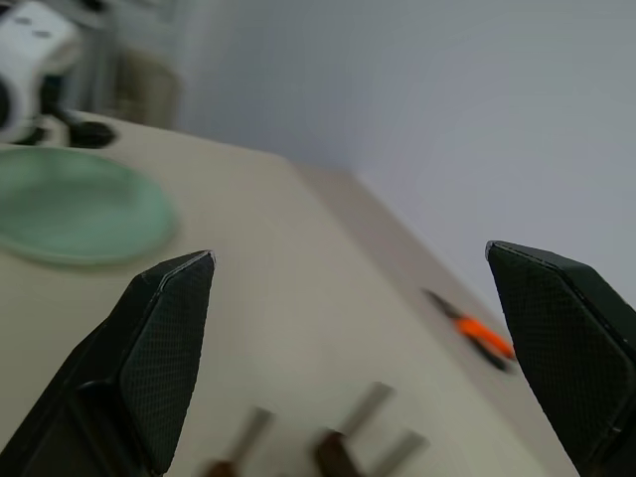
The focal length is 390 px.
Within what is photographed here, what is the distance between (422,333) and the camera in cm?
51.8

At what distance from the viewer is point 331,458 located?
292 mm

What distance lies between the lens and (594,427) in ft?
0.21

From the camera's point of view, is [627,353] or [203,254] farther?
[203,254]

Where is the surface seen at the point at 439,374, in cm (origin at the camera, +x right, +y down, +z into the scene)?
(14.9, 16.0, 46.0)

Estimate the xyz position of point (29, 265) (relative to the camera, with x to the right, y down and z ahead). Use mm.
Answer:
(-243, 24, 332)

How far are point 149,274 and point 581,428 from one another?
8.4 centimetres

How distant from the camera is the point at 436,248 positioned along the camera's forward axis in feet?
2.42

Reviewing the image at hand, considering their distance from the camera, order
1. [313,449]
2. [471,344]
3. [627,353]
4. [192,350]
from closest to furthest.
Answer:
[627,353], [192,350], [313,449], [471,344]

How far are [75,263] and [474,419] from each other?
430 mm

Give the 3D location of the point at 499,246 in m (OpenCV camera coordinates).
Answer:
(0.046, 0.002, 0.097)

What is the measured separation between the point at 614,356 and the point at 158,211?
465mm

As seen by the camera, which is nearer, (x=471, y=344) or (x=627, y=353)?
(x=627, y=353)

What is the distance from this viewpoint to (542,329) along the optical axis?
0.259 feet

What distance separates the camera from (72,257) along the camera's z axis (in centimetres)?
34.9

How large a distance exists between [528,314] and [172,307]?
0.07 metres

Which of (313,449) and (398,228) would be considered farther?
(398,228)

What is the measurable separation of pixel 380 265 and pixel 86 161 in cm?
43.3

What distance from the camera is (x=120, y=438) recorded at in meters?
0.06

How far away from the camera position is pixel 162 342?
0.228 ft

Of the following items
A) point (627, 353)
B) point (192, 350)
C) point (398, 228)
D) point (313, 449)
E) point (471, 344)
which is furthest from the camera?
point (398, 228)

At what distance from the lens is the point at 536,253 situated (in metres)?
0.09

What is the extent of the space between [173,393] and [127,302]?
0.02 meters
